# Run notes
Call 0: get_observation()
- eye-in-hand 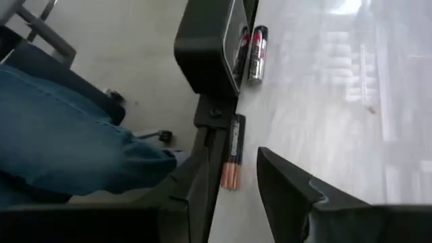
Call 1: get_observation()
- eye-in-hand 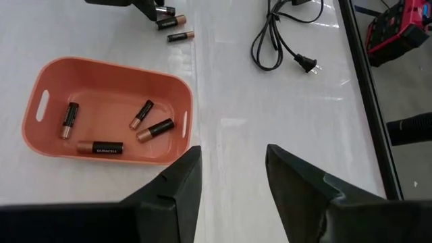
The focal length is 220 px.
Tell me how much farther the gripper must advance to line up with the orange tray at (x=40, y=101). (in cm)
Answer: 12.7 centimetres
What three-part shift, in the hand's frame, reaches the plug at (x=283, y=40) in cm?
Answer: Right by 11.1 centimetres / up by 5.3 centimetres / forward by 32.3 centimetres
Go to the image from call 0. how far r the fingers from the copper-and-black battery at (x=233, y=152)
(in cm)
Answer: 1.5 centimetres
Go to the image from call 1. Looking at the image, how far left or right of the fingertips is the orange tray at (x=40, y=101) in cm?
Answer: Left by 19.5 centimetres
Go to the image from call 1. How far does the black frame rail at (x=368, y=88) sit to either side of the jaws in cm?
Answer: Right by 29.0 centimetres
